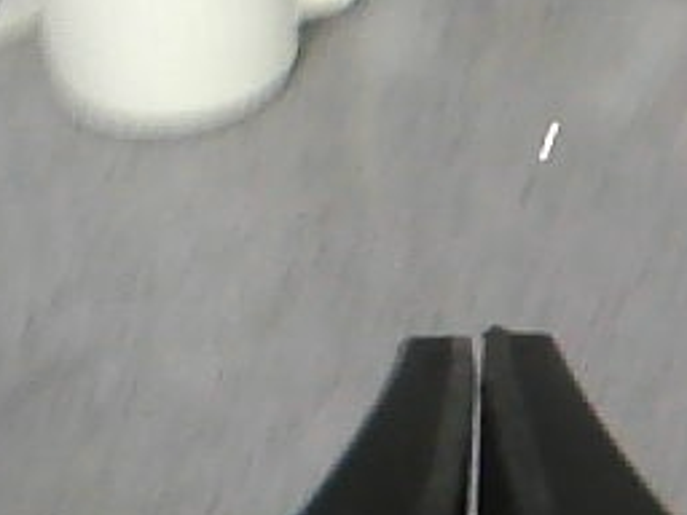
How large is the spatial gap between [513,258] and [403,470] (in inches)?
10.13

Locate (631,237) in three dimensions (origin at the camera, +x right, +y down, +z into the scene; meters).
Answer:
(0.077, -0.005, 0.348)

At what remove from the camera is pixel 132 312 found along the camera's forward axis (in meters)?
0.338

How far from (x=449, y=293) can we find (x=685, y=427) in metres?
0.070

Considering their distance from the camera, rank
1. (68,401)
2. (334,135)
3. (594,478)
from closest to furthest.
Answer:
(594,478) → (68,401) → (334,135)

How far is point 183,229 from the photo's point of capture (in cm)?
36.2

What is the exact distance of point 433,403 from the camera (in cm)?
9.9

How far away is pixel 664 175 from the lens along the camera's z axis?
36.7 cm

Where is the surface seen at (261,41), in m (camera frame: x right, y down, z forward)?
(-0.025, -0.065, 0.397)

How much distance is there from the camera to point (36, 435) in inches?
12.16

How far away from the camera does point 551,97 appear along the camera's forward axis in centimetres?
40.1

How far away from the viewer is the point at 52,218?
0.368 m

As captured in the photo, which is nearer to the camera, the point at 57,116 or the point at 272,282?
the point at 272,282

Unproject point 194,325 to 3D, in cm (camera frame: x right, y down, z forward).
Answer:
(-3.6, 1.6, 33.2)

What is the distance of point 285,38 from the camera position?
408mm

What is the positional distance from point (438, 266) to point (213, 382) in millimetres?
65

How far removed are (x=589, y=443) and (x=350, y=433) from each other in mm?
211

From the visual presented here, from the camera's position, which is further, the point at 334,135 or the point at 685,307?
the point at 334,135

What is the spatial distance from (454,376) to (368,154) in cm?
28.1

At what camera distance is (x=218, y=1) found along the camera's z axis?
0.379 metres

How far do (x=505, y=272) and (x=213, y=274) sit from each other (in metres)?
0.075

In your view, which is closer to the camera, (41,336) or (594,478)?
(594,478)

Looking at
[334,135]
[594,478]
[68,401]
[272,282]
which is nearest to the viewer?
[594,478]
